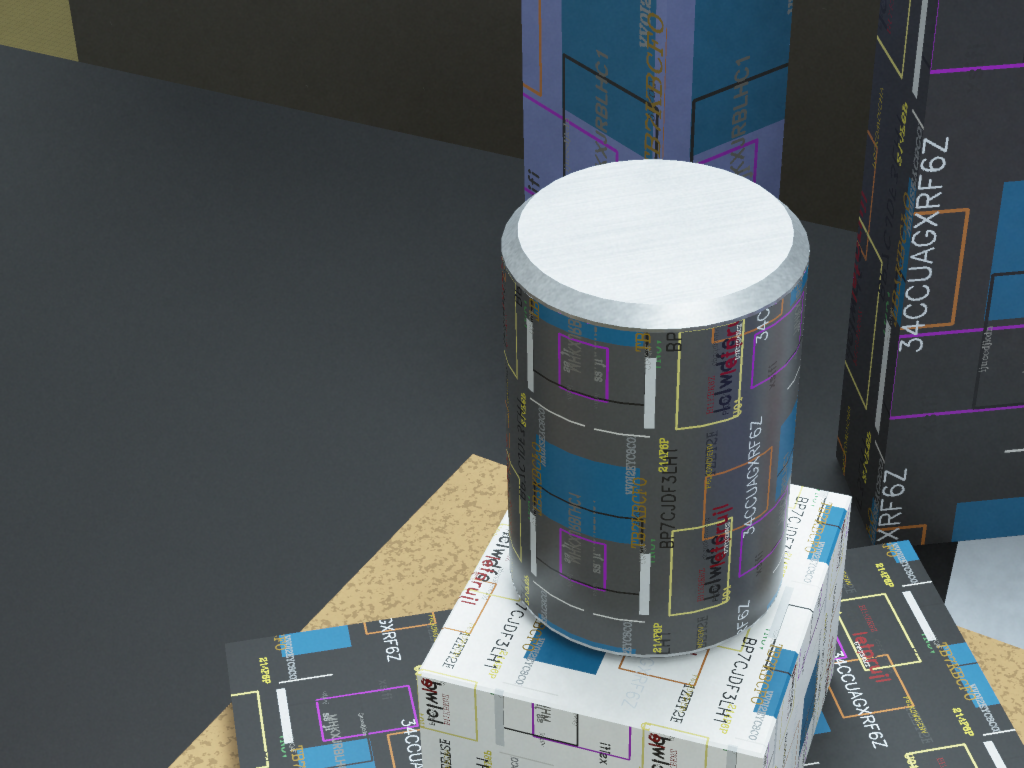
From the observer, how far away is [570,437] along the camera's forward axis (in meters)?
0.474

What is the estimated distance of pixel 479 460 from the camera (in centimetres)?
71.4

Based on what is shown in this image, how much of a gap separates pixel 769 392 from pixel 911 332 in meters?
0.248

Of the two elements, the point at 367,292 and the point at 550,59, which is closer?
the point at 550,59

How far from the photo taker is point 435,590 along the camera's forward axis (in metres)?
0.658

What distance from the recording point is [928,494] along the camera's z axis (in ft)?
2.465

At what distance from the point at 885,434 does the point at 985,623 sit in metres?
0.079

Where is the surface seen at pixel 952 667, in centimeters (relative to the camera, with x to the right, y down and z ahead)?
(13.5, 8.7, 60.8)

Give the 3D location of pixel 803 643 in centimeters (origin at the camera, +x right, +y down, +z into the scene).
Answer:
(7.7, 6.8, 52.0)

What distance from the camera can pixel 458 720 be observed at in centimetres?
51.5

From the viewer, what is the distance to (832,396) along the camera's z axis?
848 millimetres

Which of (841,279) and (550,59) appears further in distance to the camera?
(841,279)

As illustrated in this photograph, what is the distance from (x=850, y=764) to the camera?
0.577m

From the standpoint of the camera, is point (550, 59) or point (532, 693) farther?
point (550, 59)

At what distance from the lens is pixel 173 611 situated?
74.6cm

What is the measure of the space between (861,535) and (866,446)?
1.45 inches

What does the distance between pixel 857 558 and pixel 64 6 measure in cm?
287.4
